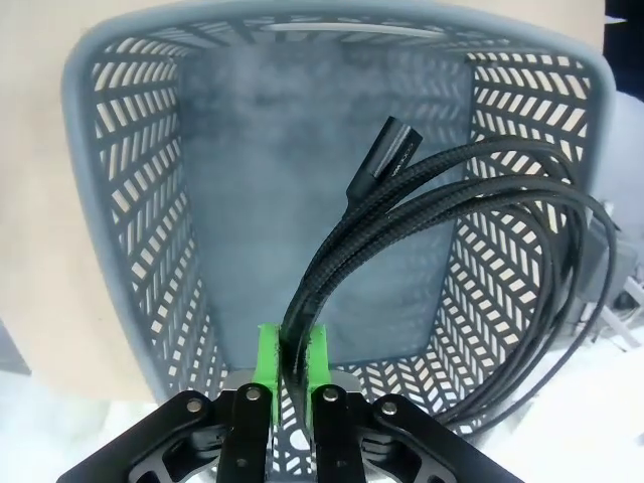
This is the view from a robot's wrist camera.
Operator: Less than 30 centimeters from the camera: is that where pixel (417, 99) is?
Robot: yes
